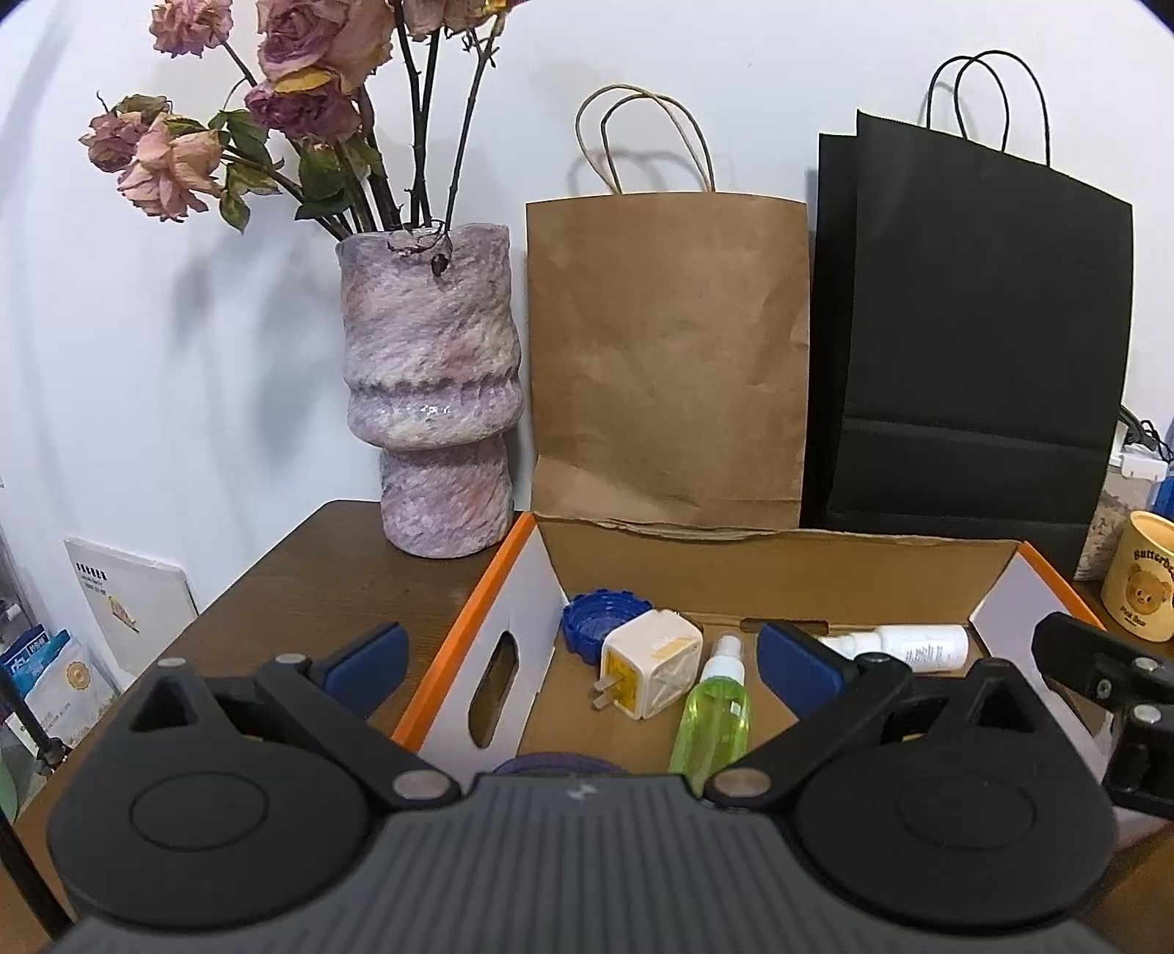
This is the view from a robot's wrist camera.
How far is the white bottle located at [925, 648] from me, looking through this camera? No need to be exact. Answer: 26 centimetres or so.
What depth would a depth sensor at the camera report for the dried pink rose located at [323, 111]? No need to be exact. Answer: I'd estimate 22 centimetres.
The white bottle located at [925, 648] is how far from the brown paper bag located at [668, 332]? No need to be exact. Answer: That's roughly 26 centimetres.
